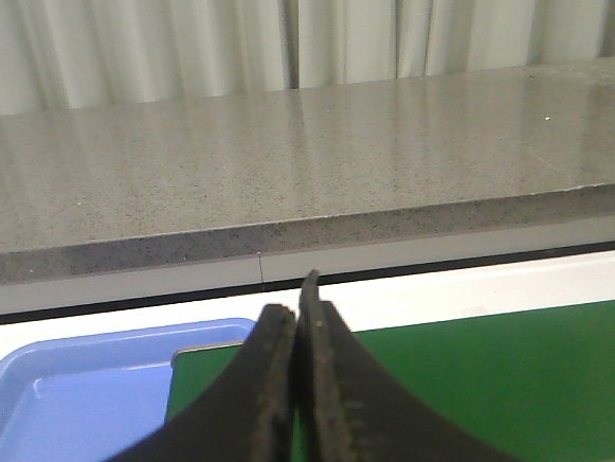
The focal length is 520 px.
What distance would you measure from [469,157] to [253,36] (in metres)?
0.613

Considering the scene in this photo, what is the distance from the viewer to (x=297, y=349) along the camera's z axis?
0.115 m

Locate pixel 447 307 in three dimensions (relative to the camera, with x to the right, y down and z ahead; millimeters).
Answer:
(157, 86, 590)

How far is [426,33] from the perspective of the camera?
3.776 ft

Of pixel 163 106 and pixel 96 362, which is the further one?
pixel 163 106

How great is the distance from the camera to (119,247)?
58.3cm

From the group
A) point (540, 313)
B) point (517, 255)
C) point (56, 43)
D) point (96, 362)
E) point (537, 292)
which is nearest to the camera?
point (540, 313)

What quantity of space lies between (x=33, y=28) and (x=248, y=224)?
0.822 m

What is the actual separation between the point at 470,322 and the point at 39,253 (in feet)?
1.498

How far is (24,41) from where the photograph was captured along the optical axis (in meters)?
1.092

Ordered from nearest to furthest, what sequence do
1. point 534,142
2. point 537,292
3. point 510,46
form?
point 537,292, point 534,142, point 510,46

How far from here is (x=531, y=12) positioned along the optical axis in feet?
3.766

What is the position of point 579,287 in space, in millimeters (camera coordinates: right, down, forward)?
(309, 64, 604)

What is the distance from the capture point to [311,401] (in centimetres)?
9.2

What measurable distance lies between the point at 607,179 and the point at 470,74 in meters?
0.620

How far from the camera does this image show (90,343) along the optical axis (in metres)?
0.521

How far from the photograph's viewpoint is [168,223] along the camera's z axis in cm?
60.6

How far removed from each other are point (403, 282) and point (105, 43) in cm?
86.9

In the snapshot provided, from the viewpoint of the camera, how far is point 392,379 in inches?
3.32

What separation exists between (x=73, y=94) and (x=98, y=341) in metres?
0.786

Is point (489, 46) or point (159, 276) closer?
point (159, 276)

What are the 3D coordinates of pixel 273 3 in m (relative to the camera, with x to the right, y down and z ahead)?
(-0.071, -0.476, 1.078)

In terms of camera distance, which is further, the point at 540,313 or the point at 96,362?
the point at 96,362
